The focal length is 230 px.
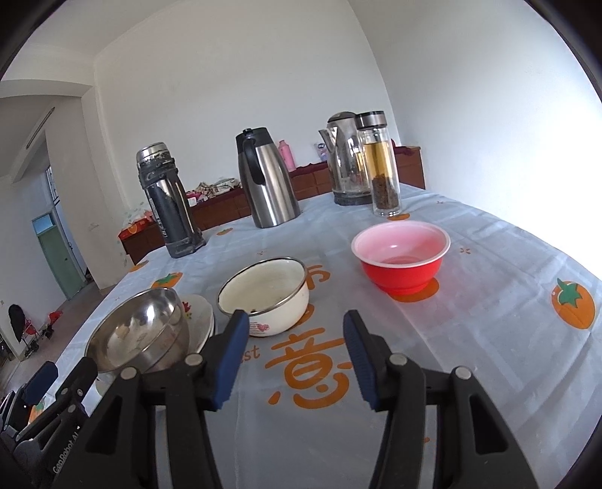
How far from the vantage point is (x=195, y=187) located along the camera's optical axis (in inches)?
99.19

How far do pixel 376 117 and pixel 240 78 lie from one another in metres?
2.545

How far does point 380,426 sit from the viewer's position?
120mm

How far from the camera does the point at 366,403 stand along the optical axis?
141 millimetres

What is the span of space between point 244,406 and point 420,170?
8.709ft

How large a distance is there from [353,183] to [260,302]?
0.418 m

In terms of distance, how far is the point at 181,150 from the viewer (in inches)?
91.32

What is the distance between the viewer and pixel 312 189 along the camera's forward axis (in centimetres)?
224.0

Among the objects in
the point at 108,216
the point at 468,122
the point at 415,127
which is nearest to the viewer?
the point at 468,122

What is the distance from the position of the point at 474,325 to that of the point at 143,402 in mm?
245

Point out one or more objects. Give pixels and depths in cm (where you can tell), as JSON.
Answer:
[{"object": "red bowl", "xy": [401, 260]}, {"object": "enamel bowl", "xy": [263, 293], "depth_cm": 29.8}, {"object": "steel bowl", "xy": [139, 331], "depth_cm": 20.5}]

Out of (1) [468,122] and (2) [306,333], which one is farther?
(1) [468,122]

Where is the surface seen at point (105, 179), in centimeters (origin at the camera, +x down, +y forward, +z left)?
(-109.9, 231.2, 268.0)

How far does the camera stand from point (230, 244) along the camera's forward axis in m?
0.562

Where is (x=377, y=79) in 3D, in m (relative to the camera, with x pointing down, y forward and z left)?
(-2.154, 2.032, -1.000)

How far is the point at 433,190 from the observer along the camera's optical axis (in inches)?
81.15

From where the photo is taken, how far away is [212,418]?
156 mm

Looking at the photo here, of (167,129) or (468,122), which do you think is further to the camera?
(167,129)
